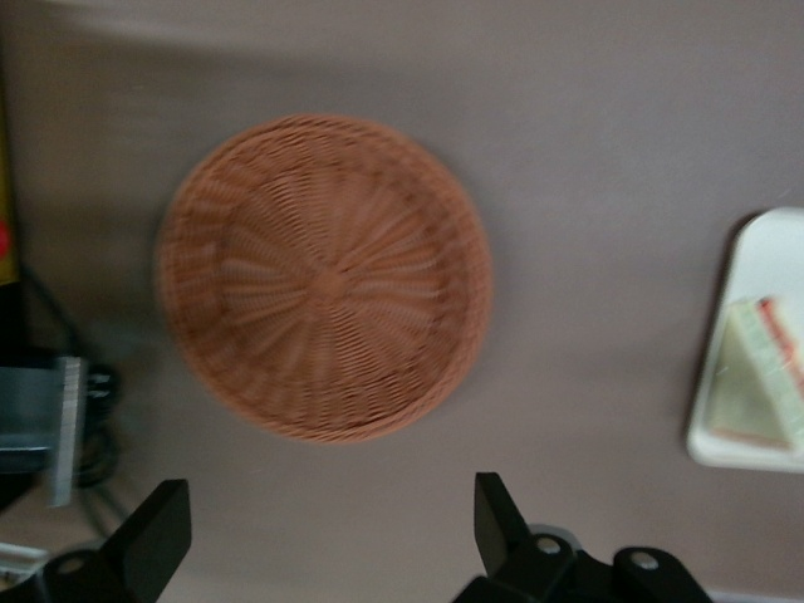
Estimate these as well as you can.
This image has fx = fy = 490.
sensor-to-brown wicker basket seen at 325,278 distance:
47 cm
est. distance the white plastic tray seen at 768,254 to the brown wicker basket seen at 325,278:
42 cm
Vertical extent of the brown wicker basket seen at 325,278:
5 cm
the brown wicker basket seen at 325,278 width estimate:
29 cm
